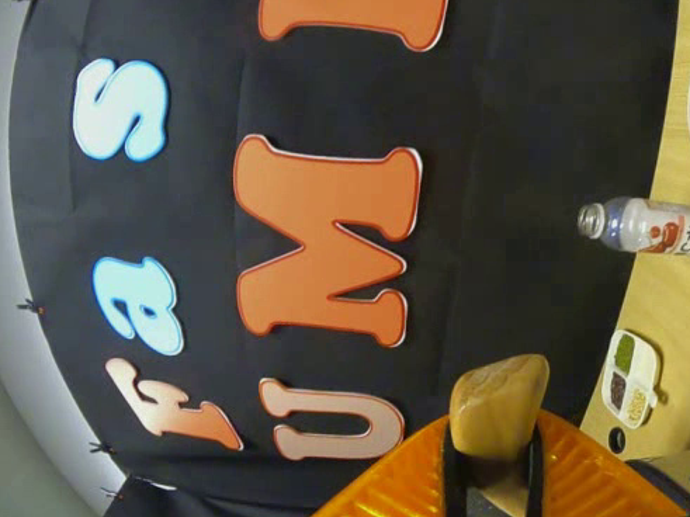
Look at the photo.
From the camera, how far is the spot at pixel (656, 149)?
57.9 cm.
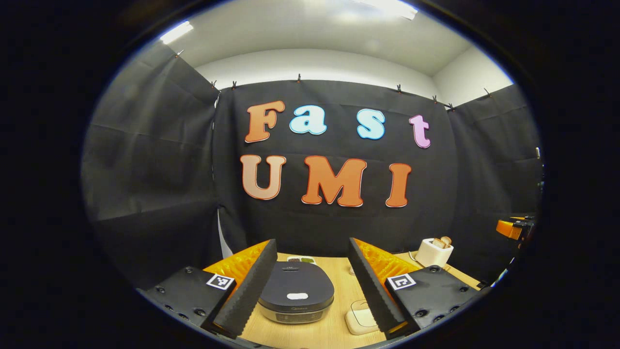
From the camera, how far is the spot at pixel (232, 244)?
101.4 cm.
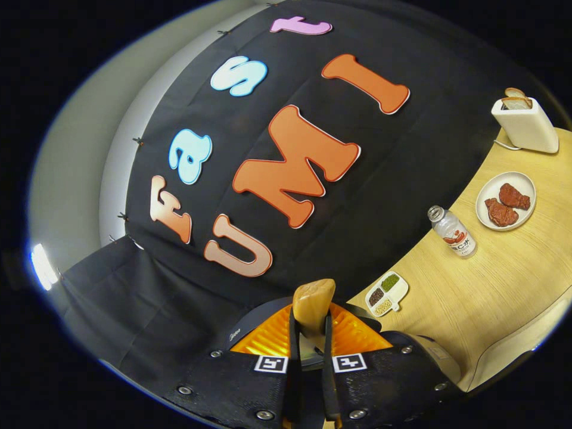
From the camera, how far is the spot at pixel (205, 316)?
77.1 cm.
